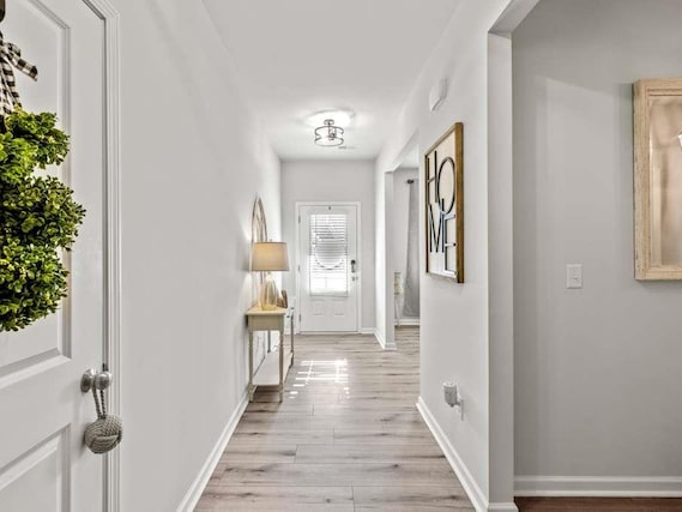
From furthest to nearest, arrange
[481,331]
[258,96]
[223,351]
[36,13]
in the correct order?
[258,96], [223,351], [481,331], [36,13]

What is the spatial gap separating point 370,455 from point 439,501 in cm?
57

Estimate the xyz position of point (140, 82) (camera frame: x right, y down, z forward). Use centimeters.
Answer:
(-73, -64, 158)

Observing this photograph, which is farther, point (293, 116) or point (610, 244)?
point (293, 116)

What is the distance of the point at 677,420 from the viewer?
2.25 meters

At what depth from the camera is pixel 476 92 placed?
2.18m

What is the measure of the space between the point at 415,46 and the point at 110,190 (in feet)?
7.67

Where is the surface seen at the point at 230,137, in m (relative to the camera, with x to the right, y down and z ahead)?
(-0.79, -0.85, 3.13)

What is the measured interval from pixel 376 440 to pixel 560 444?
1117 mm

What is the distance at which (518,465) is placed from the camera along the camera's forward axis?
87.6 inches

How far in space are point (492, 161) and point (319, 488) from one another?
1868 mm

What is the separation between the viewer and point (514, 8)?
72.7 inches

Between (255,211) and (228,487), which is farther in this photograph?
(255,211)

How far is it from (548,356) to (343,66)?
7.81ft

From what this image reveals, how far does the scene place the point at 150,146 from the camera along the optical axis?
5.51 feet

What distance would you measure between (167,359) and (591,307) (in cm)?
205

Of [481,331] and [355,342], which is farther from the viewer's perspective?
[355,342]

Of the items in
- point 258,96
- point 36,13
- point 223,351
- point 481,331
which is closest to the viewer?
point 36,13

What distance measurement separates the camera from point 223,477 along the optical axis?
240cm

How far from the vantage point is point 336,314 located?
666 centimetres

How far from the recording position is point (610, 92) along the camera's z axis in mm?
2256

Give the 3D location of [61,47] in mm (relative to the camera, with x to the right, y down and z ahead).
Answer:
(-712, -531, 1092)

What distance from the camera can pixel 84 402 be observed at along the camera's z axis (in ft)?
3.83
